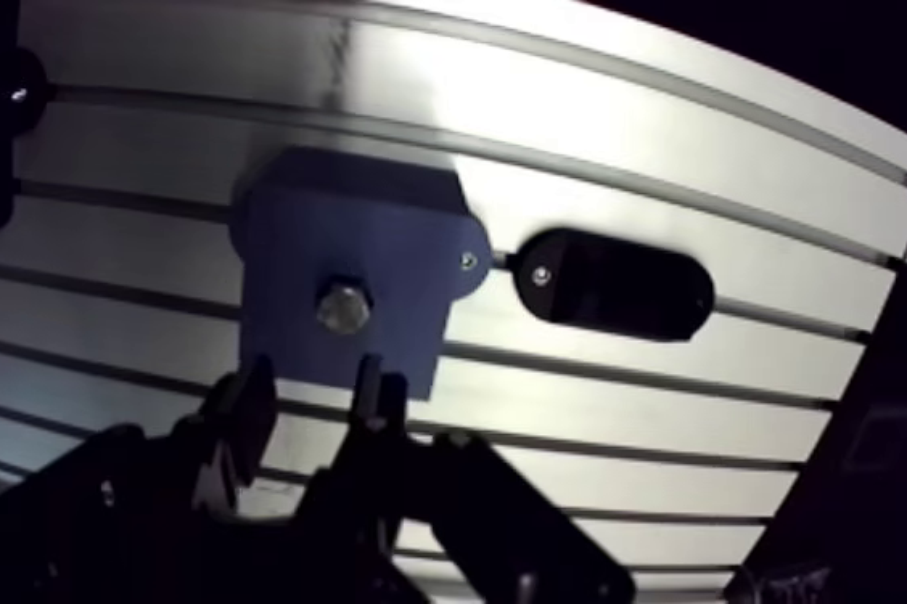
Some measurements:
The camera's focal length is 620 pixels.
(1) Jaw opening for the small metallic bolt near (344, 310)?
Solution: 1.7 centimeters
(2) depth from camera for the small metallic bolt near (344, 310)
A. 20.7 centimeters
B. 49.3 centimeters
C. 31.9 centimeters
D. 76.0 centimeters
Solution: A.
